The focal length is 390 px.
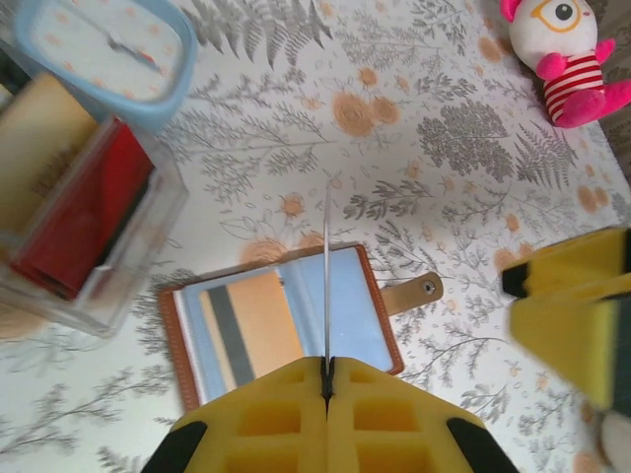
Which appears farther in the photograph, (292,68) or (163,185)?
(292,68)

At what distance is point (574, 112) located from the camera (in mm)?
488

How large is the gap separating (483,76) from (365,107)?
8.55 inches

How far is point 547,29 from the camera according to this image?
1.559 ft

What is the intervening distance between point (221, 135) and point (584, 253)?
244mm

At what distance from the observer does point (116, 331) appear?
21.9 cm

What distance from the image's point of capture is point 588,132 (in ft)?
1.876

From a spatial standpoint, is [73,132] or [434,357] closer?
[73,132]

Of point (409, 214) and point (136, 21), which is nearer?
point (136, 21)

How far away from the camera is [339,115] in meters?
0.349

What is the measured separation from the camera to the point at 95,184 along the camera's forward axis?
0.192 metres

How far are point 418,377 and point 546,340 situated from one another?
0.183 meters

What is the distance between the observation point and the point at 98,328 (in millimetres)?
214

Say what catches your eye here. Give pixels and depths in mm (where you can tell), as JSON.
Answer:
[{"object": "pale blue clock", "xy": [104, 43], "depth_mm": 232}, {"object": "thin card", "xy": [326, 266]}, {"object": "clear plastic box", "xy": [79, 227]}]

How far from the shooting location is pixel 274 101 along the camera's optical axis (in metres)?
0.320

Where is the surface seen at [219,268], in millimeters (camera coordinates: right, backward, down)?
(-67, -257, 21)

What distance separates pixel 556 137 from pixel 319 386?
22.75 inches

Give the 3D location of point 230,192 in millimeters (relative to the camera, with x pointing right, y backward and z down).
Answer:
(-64, -277, -32)
